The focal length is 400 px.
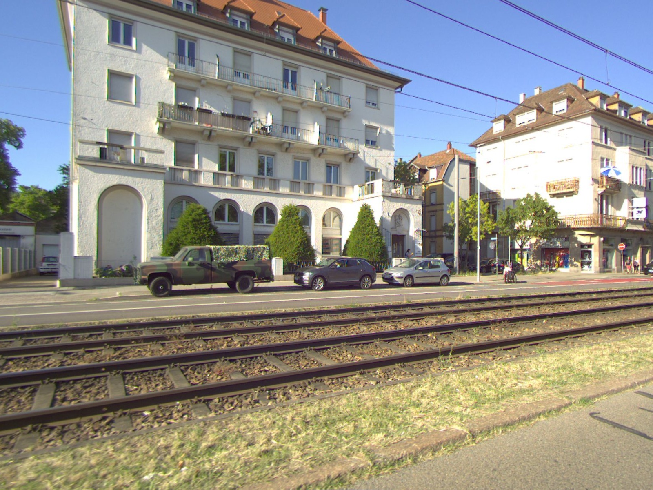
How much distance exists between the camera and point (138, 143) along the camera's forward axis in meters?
25.2

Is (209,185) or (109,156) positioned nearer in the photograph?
(109,156)

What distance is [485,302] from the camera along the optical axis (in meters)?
10.9

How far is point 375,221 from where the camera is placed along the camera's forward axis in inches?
1156

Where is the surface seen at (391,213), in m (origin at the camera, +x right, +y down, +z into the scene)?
(4.90, -2.29, 30.26)

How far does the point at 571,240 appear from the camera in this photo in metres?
40.3

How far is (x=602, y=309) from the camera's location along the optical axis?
1086cm

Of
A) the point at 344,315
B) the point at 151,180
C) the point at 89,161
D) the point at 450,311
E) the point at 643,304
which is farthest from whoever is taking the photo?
the point at 151,180

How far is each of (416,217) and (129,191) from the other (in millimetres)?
19572

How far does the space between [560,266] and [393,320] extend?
39.8 metres

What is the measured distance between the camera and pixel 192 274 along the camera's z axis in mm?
16486

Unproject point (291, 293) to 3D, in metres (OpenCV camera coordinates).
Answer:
(-1.37, 1.82, 15.84)

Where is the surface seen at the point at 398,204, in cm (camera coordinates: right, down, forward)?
(540, -291, 2989)

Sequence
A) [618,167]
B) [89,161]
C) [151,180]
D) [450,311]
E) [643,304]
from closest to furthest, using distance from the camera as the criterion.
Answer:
1. [450,311]
2. [643,304]
3. [89,161]
4. [151,180]
5. [618,167]

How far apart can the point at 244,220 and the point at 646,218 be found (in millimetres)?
44662

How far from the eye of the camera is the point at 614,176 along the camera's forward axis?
132 ft

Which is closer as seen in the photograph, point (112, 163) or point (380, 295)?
point (380, 295)

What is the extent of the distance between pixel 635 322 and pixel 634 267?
133 feet

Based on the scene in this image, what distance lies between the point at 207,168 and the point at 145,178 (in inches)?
228

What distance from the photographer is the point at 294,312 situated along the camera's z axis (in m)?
9.72

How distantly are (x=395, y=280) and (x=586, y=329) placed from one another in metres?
14.0

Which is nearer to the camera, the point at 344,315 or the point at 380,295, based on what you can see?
the point at 344,315

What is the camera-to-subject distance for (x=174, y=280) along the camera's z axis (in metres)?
16.3
